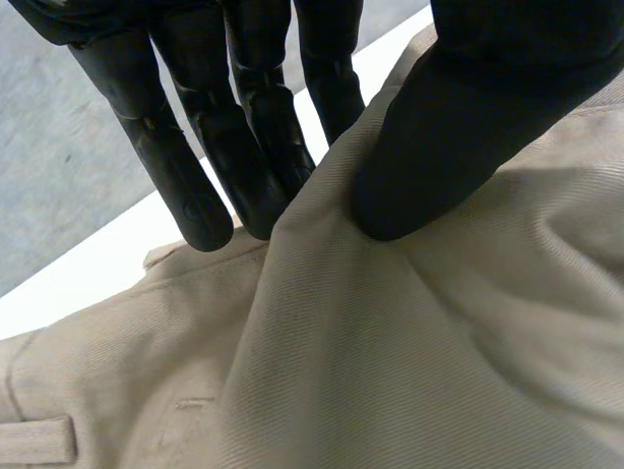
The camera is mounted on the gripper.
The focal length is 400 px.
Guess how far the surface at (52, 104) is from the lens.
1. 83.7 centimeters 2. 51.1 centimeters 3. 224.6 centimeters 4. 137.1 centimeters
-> 2.
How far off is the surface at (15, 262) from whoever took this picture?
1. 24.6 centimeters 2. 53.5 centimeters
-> 2.
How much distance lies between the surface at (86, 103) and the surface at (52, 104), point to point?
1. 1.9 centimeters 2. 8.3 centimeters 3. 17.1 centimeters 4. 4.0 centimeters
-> 4.
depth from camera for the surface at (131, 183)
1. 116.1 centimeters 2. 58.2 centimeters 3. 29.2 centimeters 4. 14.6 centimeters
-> 2.
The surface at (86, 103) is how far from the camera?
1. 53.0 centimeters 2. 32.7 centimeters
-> 1.
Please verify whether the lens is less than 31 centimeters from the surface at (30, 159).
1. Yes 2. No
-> 2.
